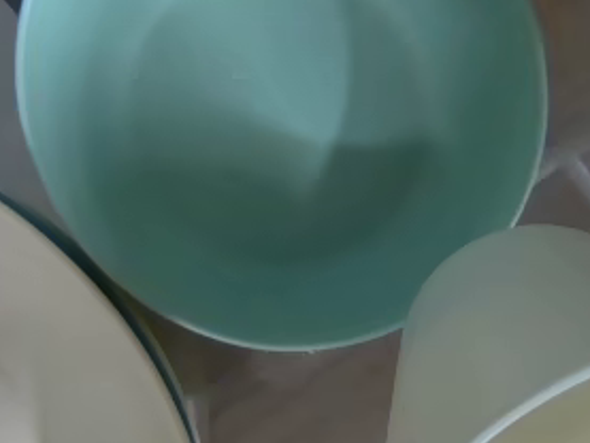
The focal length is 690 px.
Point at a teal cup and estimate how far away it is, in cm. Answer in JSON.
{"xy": [282, 54], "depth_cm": 20.1}
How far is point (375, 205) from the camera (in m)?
0.21
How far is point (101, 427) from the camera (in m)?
0.18
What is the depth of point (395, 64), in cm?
20.2
